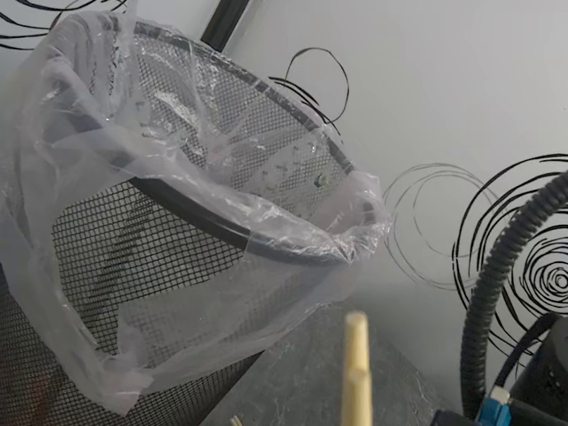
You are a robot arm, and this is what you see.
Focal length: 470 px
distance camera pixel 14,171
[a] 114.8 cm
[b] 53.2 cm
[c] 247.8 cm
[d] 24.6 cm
d

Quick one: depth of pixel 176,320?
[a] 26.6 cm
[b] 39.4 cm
a

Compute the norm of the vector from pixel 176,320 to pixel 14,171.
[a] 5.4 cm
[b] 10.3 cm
b

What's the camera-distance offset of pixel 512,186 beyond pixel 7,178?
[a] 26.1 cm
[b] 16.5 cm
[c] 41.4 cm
c

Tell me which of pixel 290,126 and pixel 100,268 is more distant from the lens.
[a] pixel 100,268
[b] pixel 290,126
b

